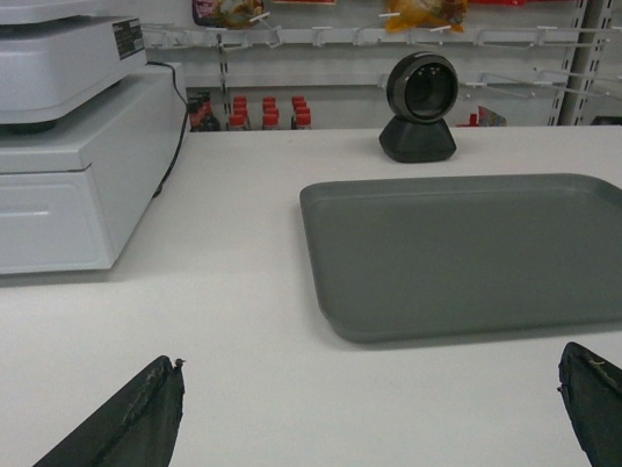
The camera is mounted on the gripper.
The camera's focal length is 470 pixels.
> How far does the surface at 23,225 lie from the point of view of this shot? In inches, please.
13.7 in
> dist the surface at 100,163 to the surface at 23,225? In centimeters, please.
7.1 cm
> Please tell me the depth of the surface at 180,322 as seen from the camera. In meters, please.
0.333 m
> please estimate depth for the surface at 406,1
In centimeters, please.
111.4 cm
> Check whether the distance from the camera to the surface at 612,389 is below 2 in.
nope
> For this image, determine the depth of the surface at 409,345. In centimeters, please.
30.6 cm
